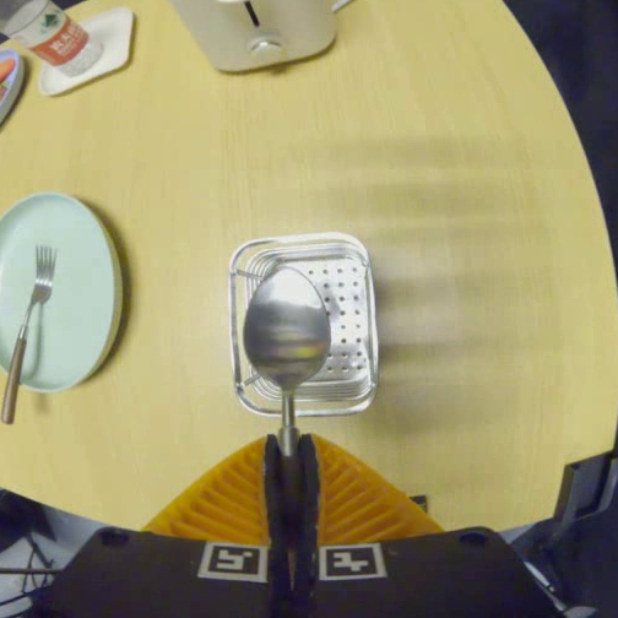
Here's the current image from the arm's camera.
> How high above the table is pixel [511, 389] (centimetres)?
approx. 0.0cm
